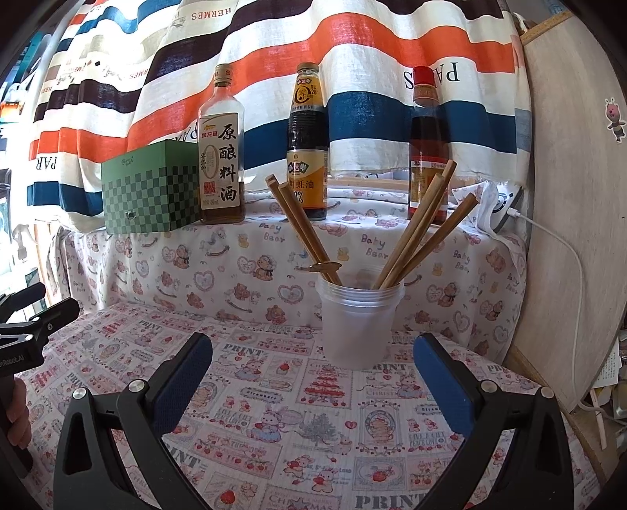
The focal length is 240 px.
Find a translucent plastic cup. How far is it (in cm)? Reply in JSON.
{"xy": [357, 316], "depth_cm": 22.6}
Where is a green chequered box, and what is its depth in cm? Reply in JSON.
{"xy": [149, 184], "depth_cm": 27.6}
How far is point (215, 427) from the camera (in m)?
0.166
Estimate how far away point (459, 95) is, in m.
0.231
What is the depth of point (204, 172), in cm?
30.0
